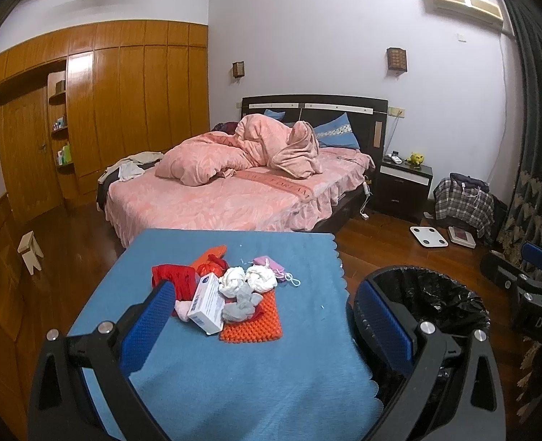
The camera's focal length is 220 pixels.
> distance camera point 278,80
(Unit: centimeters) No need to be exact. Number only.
241
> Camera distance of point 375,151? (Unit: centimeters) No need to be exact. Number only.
197
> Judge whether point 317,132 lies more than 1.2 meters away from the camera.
yes
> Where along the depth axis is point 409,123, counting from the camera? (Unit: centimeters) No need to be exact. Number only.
169
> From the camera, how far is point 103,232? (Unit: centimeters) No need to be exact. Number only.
170
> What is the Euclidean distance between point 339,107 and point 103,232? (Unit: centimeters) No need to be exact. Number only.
270
